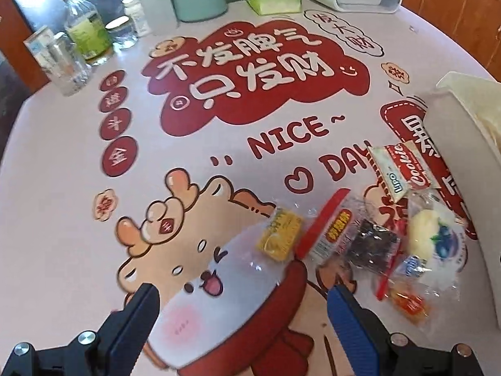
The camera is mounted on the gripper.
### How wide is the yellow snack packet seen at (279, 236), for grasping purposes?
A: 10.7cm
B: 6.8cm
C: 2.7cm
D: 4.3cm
C: 2.7cm

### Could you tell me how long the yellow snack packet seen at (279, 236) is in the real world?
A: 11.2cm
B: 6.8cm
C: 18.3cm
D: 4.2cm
D: 4.2cm

